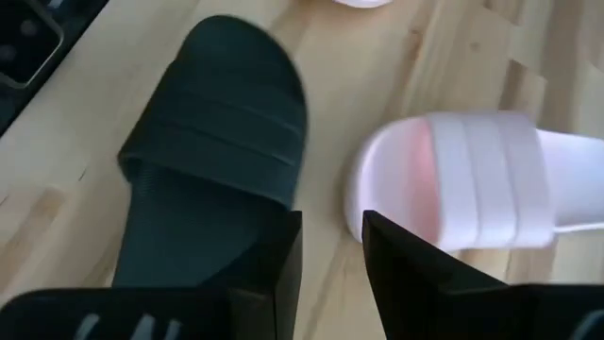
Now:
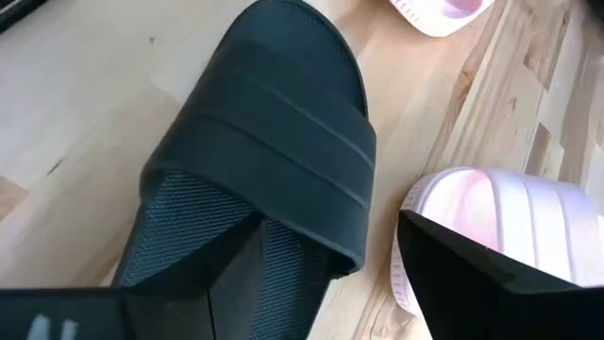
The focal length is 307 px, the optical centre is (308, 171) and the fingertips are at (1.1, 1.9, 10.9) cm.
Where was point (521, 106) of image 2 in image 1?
[484, 48]
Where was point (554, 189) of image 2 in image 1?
[495, 121]
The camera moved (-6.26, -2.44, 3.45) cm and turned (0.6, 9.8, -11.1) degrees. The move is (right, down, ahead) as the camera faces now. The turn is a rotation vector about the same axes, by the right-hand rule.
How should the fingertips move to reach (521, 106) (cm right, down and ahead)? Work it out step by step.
In image 1: (484, 48)
Lens distortion: small
With the camera's turn undone = (484, 48) rotated by (-0.6, -9.8, 11.1) degrees = (437, 90)
Shift in x = 437 - 521 = -84 px
Pixels from centre = 437 - 308 = 129 px
Depth = (focal length * move right - pixels from centre * move ahead) / shift = (307 * (-6.26) - 129 * 3.45) / (-84) = (-1921.82 - 445.05) / (-84) = -2366.87 / (-84) = 28.2 cm
Right of the camera ≈ 19.9 cm
Down from the camera ≈ -6.0 cm
Offset = (right, down, depth) - fingertips = (19.9, -6.0, 28.2) - (1.1, 1.9, 10.9) = (18.8, -7.9, 17.3) cm
Between the fingers? no
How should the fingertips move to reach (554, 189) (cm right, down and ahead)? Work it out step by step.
In image 1: (495, 121)
Lens distortion: small
With the camera's turn undone = (495, 121) rotated by (-0.6, -9.8, 11.1) degrees = (434, 157)
Shift in x = 434 - 554 = -120 px
Pixels from centre = 434 - 308 = 126 px
Depth = (focal length * move right - pixels from centre * move ahead) / shift = (307 * (-6.26) - 126 * 3.45) / (-120) = (-1921.82 - 434.7) / (-120) = -2356.52 / (-120) = 19.6 cm
Right of the camera ≈ 15.9 cm
Down from the camera ≈ 1.2 cm
Offset = (right, down, depth) - fingertips = (15.9, 1.2, 19.6) - (1.1, 1.9, 10.9) = (14.8, -0.7, 8.7) cm
Between the fingers? no
